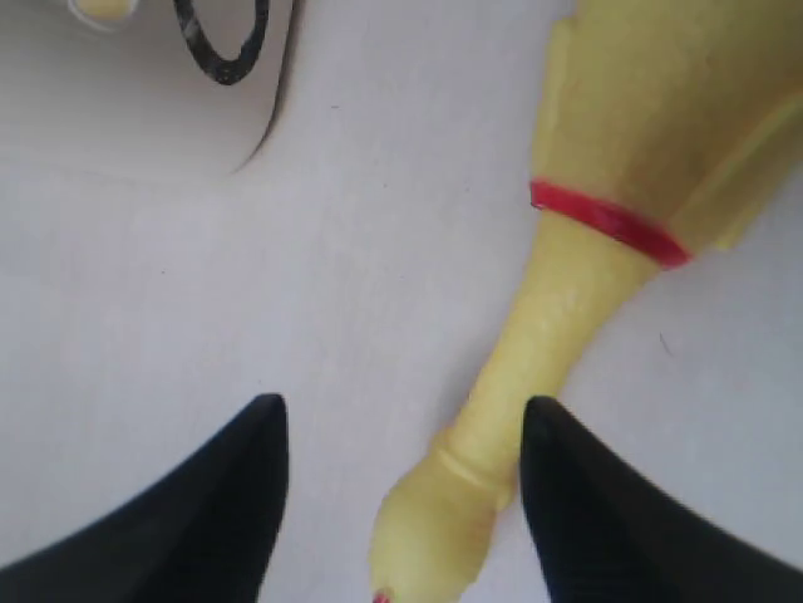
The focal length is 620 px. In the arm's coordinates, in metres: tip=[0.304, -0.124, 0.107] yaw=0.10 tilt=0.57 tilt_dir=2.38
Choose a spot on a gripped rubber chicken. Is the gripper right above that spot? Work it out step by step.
Gripped rubber chicken: pixel (670, 126)
Spot straight below the gripper: (496, 395)
Error right in the image ≈ 0.049 m
Error up in the image ≈ 0.069 m
Image right, in the arm's axes = (cos(yaw), sin(yaw)) = (cos(0.10), sin(0.10)) = (0.995, 0.100)
Image up, in the arm's axes = (-sin(yaw), cos(yaw)) = (-0.100, 0.995)
Move = error right · image right + error up · image up = 0.049 · (0.995, 0.100) + 0.069 · (-0.100, 0.995) = (0.042, 0.074) m
New position = tip + move = (0.304, -0.124) + (0.042, 0.074) = (0.346, -0.050) m
Length of the move = √(0.042² + 0.074²) = 0.085 m
Lined up (within 0.02 m)? 0.085 ≥ 0.02, so no
